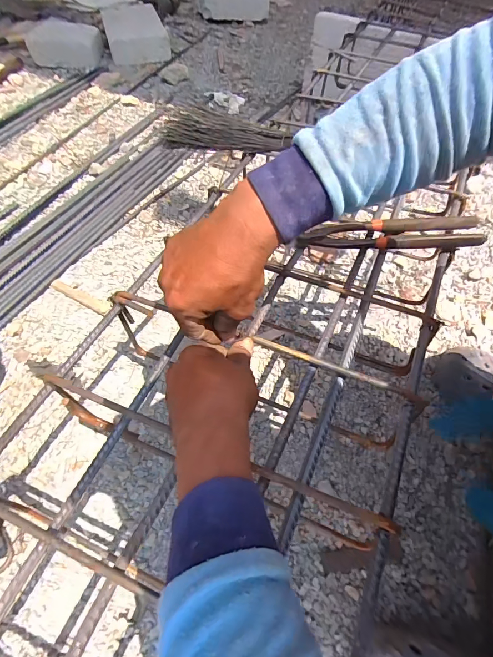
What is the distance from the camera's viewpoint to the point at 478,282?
0.708m

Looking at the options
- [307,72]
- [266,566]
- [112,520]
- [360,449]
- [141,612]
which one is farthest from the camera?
[307,72]

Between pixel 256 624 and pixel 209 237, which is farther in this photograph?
pixel 209 237

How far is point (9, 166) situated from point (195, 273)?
0.867 metres

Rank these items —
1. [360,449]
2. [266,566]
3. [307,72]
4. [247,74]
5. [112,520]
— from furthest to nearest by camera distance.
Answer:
[247,74], [307,72], [360,449], [112,520], [266,566]

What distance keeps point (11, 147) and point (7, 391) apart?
2.347 feet

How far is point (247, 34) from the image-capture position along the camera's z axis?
1396 millimetres

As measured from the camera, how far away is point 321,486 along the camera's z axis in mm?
476

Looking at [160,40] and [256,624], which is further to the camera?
[160,40]

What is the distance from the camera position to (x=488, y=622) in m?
0.399

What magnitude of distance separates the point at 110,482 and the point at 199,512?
322 millimetres

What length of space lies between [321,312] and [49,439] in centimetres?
46.9

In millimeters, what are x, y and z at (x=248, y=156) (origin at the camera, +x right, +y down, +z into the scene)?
(4, -282, 585)

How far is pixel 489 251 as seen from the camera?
766 mm

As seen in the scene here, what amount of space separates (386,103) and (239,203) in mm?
112

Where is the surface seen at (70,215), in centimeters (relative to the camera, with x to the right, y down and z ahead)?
(-37.6, -24.2, 76.4)

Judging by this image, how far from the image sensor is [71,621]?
0.382 meters

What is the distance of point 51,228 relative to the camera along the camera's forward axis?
0.738m

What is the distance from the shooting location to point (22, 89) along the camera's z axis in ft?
3.543

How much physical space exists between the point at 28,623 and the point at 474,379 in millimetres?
622

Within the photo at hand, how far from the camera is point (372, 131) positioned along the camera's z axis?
0.758 feet

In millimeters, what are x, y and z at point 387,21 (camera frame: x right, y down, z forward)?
(386, -843, 982)

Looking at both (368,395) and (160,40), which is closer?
(368,395)
